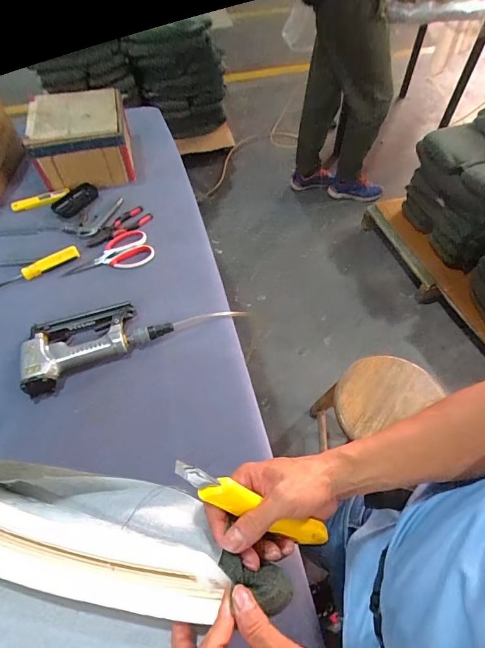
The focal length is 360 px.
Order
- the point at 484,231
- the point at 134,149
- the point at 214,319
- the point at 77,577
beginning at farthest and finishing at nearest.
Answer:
the point at 484,231
the point at 134,149
the point at 214,319
the point at 77,577

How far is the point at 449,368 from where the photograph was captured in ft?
5.016

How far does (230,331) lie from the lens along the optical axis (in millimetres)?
693

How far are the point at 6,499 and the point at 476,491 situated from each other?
0.420 m

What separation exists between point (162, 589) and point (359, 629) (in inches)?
8.84

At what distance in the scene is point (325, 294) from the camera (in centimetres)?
165.7

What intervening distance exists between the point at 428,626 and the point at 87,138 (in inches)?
37.97

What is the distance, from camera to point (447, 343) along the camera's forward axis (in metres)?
1.550

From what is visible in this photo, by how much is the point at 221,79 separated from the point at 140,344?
2096 millimetres

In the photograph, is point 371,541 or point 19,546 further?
point 371,541

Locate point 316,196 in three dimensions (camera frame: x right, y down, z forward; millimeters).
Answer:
(401, -685, 1965)

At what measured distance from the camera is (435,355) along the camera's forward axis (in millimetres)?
1550

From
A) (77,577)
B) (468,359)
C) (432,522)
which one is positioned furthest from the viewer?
(468,359)

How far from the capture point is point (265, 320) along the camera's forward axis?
1.545 metres

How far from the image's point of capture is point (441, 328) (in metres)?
1.561

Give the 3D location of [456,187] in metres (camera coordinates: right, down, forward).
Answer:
(0.752, -0.477, 1.278)

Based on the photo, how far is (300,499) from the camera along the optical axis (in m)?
0.313

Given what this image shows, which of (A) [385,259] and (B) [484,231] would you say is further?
(A) [385,259]

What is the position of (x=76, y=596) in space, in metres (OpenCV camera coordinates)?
(-0.131, 0.215, 0.288)

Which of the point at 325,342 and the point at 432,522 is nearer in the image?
the point at 432,522

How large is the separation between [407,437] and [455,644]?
0.147 m

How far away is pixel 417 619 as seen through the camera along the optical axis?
0.286 meters

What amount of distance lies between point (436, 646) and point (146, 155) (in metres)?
1.098
